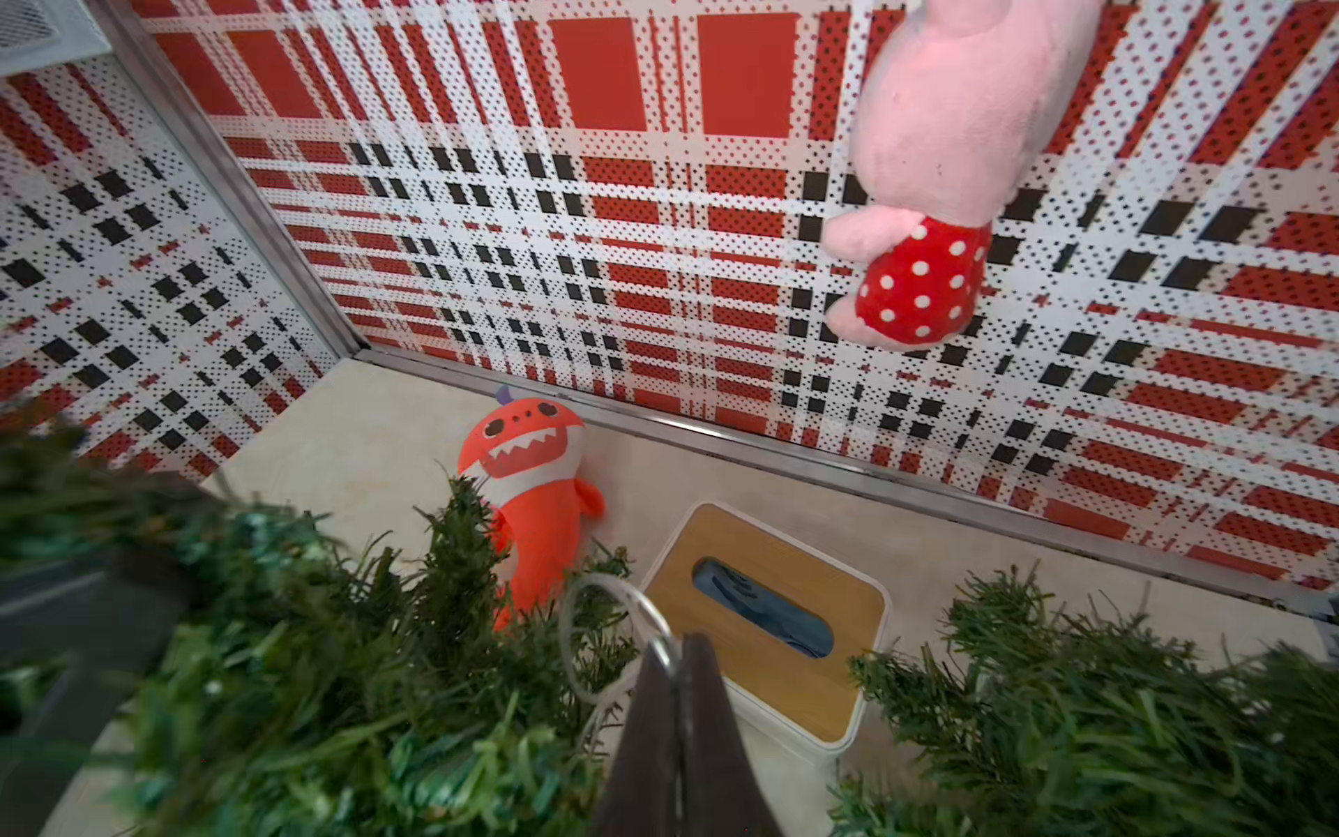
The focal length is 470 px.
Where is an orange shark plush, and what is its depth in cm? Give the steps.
Position in the image: (523, 448)
Edges: (503, 404), (570, 566)
Size in pixels = √((570 - 503)² + (566 - 404)²) = 175 px
True size ≈ 16.7 cm
Depth = focal length · true size / size in pixels = 470 · 16.7 / 175 = 44.9 cm
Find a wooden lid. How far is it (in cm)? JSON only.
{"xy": [806, 687], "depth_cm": 33.3}
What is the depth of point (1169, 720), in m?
0.141
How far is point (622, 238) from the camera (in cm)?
46.8
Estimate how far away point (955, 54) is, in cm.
20.7
